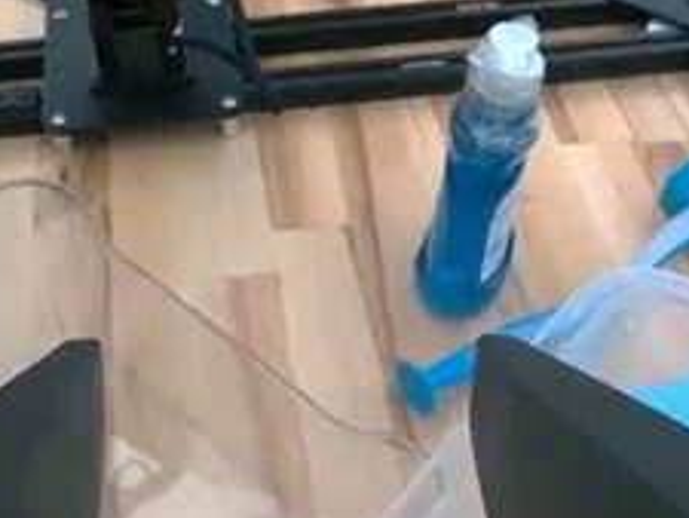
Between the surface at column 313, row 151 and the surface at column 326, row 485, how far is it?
22.3 cm
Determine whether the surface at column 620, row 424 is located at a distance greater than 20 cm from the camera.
No
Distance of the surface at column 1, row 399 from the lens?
8.5 cm
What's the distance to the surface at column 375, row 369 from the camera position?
52.3 cm
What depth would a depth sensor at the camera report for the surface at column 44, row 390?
8.7 cm
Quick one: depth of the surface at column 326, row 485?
48.0 cm
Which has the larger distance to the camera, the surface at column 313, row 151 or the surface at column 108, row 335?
The surface at column 313, row 151
